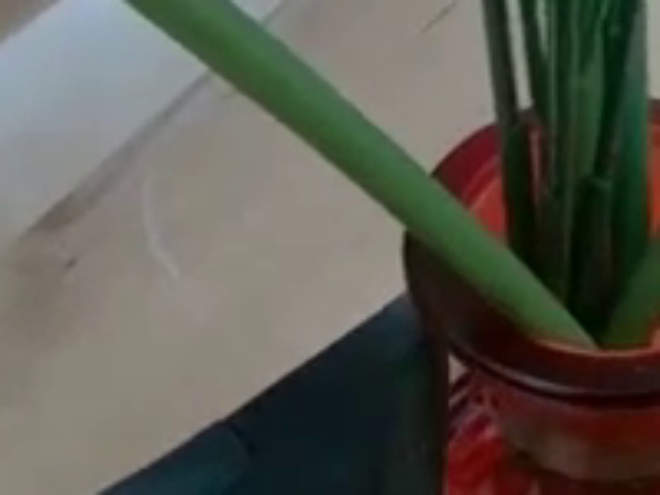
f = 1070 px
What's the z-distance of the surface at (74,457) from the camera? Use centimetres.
Roughly 22.5 centimetres from the viewpoint.

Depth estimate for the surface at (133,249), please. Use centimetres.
Maybe 25.8 centimetres.

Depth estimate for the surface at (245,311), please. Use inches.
That's 9.4 inches.

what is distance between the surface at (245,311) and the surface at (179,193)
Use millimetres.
It comes to 43 millimetres.

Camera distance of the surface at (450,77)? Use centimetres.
About 27.7 centimetres.

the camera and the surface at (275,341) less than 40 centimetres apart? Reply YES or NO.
YES

